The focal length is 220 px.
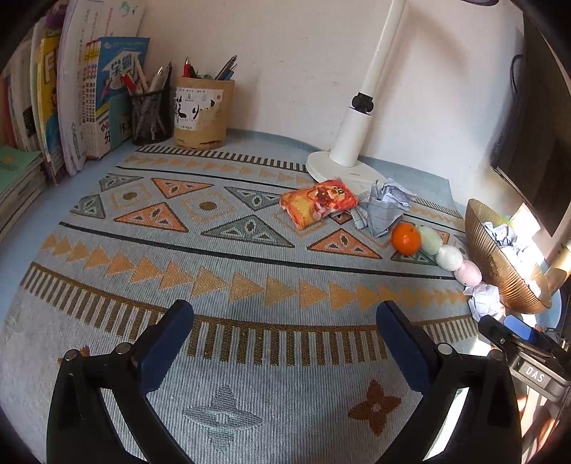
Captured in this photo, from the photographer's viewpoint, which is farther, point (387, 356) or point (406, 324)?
point (387, 356)

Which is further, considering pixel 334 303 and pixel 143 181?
pixel 143 181

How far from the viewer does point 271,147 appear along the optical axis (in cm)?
36.9

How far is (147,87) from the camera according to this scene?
242 millimetres

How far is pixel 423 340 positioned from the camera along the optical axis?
0.066 meters

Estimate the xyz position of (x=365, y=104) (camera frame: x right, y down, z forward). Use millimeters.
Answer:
(131, -212, 282)

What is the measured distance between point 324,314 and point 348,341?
2.8cm

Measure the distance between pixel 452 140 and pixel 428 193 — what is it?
6.12 inches

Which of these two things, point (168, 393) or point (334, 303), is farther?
point (334, 303)

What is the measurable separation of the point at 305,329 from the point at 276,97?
375 mm

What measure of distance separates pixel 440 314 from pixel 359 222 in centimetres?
14.4

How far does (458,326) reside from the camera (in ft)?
0.549

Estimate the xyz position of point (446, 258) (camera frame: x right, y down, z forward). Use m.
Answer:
(0.196, 0.024, 0.207)

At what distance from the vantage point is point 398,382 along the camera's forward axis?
121 mm

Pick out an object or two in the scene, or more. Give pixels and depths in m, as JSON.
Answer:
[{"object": "packet", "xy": [317, 201], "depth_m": 0.225}, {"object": "patterned mat", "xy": [232, 264], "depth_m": 0.172}, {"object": "white desk lamp", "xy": [351, 143], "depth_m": 0.323}]

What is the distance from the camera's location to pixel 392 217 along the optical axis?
0.727 feet

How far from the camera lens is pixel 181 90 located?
0.247 metres

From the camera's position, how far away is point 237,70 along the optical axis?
0.981 ft
